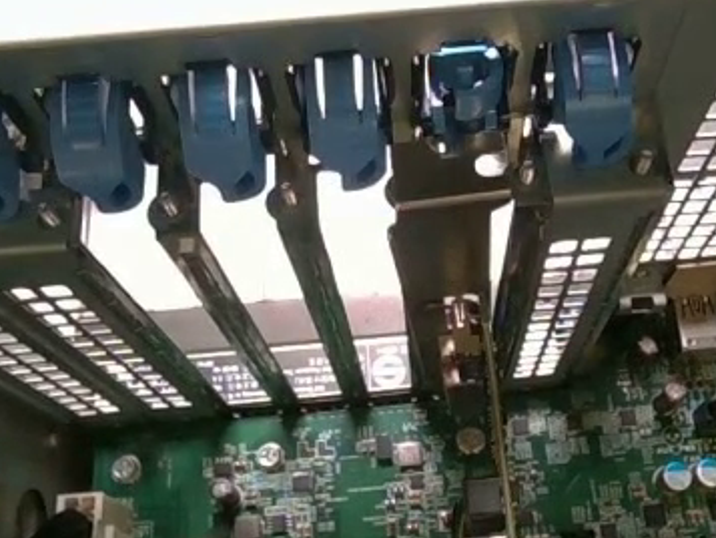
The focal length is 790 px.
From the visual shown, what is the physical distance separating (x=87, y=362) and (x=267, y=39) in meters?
0.100

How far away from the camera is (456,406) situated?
0.213 m

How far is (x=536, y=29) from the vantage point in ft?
0.409

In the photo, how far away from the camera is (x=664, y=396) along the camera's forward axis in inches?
8.67

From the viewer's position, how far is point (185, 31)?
0.102 meters

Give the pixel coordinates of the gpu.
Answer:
(506, 512)

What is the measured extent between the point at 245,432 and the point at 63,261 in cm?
10.4

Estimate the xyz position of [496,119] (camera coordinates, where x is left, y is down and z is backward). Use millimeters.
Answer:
(-24, -25, -137)

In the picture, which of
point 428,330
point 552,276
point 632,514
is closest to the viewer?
point 552,276

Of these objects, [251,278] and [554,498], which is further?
[251,278]

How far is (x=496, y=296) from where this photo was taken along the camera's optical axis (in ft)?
0.561

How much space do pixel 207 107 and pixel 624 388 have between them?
0.154 meters

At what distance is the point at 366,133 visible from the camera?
0.128m

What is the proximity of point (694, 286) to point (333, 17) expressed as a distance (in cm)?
15.3

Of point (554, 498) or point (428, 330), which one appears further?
point (554, 498)

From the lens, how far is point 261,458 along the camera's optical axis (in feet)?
0.746

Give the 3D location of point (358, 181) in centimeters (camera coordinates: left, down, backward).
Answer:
(0.0, -1.4, -13.3)

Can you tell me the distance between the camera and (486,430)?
22.3 cm
